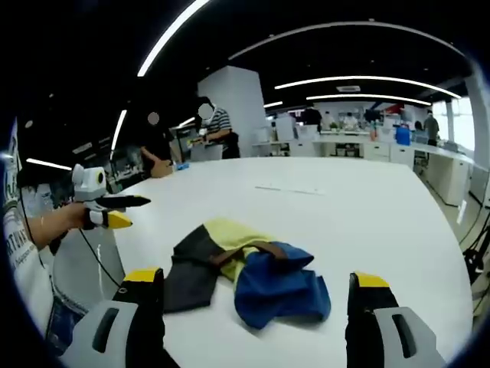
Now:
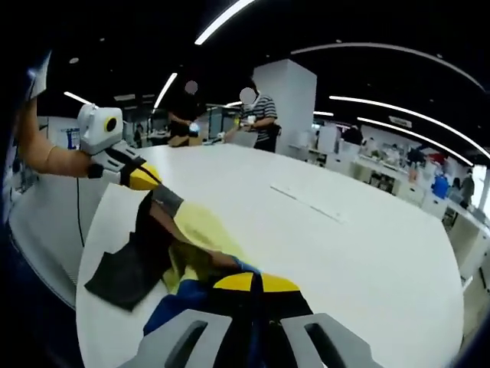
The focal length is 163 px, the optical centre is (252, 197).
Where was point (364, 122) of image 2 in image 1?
[314, 100]
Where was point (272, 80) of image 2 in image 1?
[217, 89]
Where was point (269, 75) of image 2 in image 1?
[213, 85]
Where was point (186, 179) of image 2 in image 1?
[184, 204]
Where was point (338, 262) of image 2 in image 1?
[328, 219]
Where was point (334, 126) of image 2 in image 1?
[287, 114]
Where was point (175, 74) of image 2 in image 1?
[125, 111]
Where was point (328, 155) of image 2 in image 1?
[289, 142]
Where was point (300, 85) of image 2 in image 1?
[244, 86]
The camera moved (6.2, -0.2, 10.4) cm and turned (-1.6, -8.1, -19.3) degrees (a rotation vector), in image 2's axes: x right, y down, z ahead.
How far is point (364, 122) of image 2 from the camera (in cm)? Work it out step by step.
Same point in image 1: (314, 100)
Lens distortion: too large to triangulate
Depth ≈ 377.5 cm
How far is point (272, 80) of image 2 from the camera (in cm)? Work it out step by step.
Same point in image 1: (217, 89)
Lens distortion: too large to triangulate
Depth ≈ 268.0 cm
